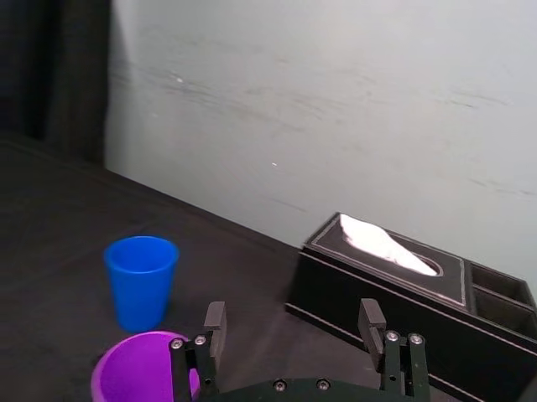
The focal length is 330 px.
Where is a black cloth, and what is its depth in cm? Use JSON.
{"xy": [64, 208], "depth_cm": 51.7}
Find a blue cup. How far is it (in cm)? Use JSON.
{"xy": [140, 261], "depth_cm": 34.9}
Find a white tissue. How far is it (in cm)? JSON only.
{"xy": [367, 238], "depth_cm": 38.0}
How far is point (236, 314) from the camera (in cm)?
37.8
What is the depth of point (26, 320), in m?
0.32
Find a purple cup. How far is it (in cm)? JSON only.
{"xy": [132, 372], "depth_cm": 23.4}
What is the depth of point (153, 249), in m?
0.35
